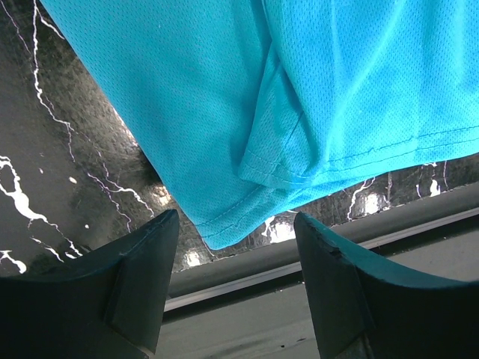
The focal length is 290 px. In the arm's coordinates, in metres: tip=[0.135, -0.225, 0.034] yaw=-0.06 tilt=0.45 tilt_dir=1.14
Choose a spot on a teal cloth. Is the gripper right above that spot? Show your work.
Teal cloth: pixel (268, 105)
Spot straight below the gripper: (233, 208)
Offset right in the picture: about 0.014 m
Offset up in the picture: about 0.057 m
Picture right, in the arm's axes = (cos(yaw), sin(yaw)) = (cos(-0.06), sin(-0.06)) = (0.998, -0.060)
Picture up, in the arm's axes = (-sin(yaw), cos(yaw)) = (0.060, 0.998)
Move = offset right * picture right + offset up * picture up = 0.014 * (0.998, -0.060) + 0.057 * (0.060, 0.998) = (0.017, 0.056) m
Goal = tip + move = (0.135, -0.225) + (0.017, 0.056) = (0.152, -0.169) m
Length of the move = sqrt(0.017^2 + 0.056^2) = 0.059 m
Lined up (within 0.02 m)? 0.059 >= 0.02, so no
